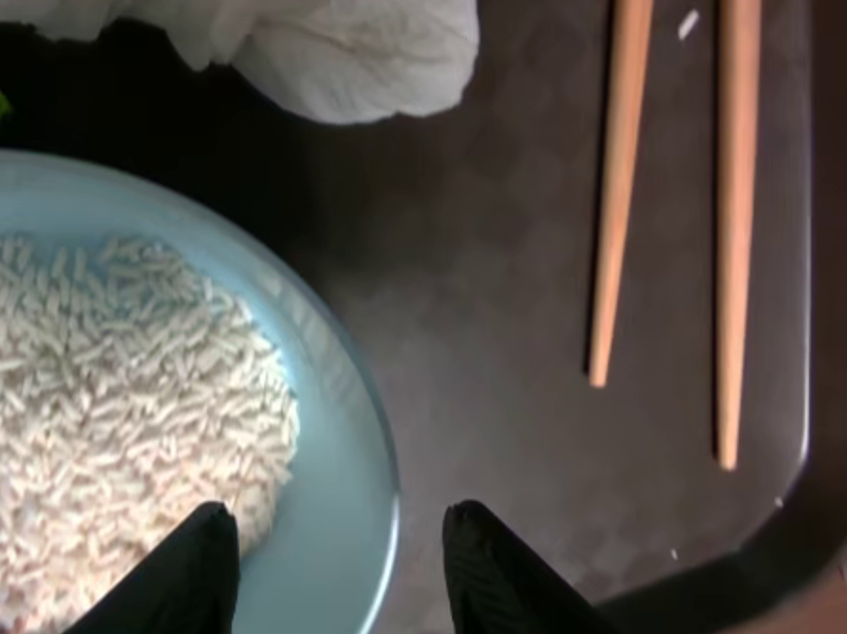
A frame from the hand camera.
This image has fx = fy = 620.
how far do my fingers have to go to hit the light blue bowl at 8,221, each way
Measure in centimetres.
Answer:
Left by 5.9 centimetres, up by 3.8 centimetres, forward by 3.8 centimetres
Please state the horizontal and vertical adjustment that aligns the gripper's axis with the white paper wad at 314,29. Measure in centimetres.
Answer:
Left by 0.2 centimetres, up by 7.0 centimetres
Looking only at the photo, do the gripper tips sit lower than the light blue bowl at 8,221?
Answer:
Yes
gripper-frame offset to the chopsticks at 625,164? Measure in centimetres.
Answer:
Right by 6.8 centimetres, up by 4.1 centimetres, forward by 7.3 centimetres
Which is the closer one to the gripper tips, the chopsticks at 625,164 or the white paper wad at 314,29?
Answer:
The white paper wad
